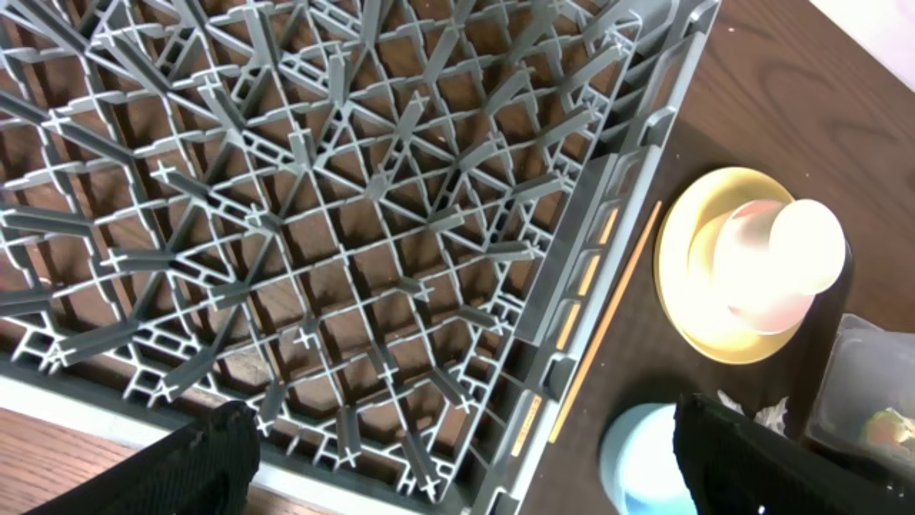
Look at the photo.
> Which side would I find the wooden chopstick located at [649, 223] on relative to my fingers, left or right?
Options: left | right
right
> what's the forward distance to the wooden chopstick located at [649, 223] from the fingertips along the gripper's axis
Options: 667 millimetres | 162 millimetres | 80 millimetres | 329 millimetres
329 millimetres
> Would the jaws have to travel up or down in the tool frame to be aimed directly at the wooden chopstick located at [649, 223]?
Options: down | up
down
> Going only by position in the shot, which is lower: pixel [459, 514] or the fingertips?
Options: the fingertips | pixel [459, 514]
pixel [459, 514]
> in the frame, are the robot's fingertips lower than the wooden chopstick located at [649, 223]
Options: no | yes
yes
